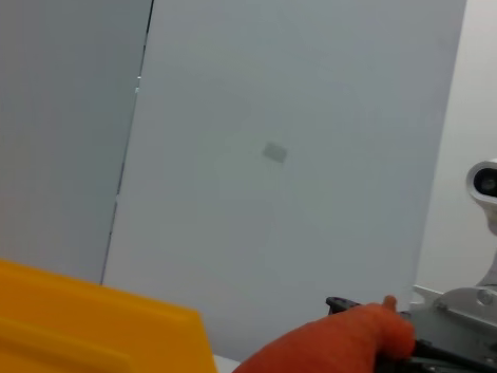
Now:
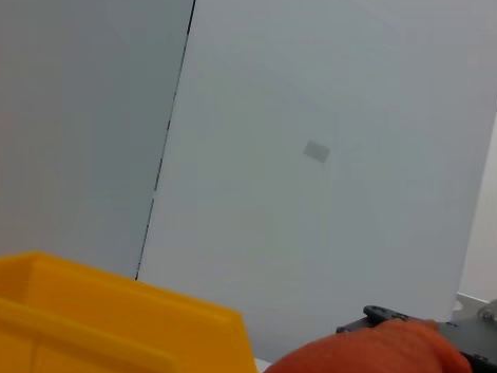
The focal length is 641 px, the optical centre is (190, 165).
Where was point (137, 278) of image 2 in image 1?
[102, 282]
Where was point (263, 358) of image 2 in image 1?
[224, 356]
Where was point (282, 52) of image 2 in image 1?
[239, 56]
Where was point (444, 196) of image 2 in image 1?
[397, 194]
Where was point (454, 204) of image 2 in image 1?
[406, 201]
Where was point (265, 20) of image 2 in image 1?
[222, 25]
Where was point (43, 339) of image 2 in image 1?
[1, 344]
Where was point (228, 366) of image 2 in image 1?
[186, 364]
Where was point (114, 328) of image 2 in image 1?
[74, 331]
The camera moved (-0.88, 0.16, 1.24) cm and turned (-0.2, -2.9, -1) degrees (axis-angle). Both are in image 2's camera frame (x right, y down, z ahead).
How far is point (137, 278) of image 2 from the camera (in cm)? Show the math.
Match in image 1: (102, 282)
Lens distortion: small
Without the rotation = (102, 282) rotated by (0.2, 2.9, 1) degrees = (133, 278)
Shift in x = 133 - 137 = -4 px, too small to triangulate
Estimated depth ~ 87.9 cm
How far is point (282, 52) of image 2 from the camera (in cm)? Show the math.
Match in image 1: (239, 56)
Lens distortion: small
Without the rotation = (239, 56) rotated by (0.2, 2.9, 1) degrees = (274, 54)
Shift in x = 274 - 282 = -8 px, too small to triangulate
Estimated depth ~ 84.7 cm
